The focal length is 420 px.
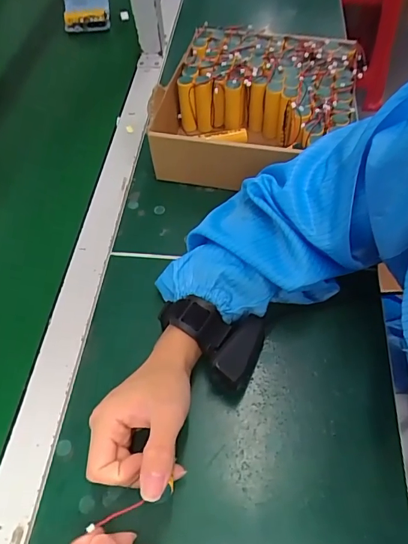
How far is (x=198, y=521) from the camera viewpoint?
339mm

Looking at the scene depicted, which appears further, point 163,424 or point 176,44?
point 176,44

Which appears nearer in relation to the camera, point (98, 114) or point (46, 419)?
point (46, 419)

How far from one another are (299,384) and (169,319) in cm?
13.5

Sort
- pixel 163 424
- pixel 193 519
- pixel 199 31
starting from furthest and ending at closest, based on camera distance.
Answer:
pixel 199 31 > pixel 193 519 > pixel 163 424

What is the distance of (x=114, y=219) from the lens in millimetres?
512

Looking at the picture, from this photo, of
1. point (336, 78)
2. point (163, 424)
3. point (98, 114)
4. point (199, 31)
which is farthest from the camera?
point (98, 114)

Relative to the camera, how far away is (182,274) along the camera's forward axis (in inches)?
16.09

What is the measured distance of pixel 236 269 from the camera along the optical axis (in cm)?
39.2

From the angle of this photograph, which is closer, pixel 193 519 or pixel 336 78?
pixel 193 519

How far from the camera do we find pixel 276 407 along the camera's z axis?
1.257 feet

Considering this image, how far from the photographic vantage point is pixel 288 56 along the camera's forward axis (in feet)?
1.85

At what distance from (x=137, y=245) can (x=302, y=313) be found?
200 mm

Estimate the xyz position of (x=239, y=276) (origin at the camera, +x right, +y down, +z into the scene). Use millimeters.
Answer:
(33, 4, 391)

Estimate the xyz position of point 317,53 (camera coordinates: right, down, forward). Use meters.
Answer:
(0.148, -0.286, 0.556)

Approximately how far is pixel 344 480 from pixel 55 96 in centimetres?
102.2

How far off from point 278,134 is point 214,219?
0.22 m

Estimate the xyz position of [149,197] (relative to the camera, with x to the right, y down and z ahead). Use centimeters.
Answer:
(-6.8, -9.4, 53.4)

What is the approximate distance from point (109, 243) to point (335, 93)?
1.071 ft

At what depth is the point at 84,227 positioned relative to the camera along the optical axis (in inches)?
19.82

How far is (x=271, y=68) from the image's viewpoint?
55.0 centimetres

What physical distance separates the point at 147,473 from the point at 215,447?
0.10 metres

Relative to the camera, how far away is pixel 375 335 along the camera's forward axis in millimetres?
416
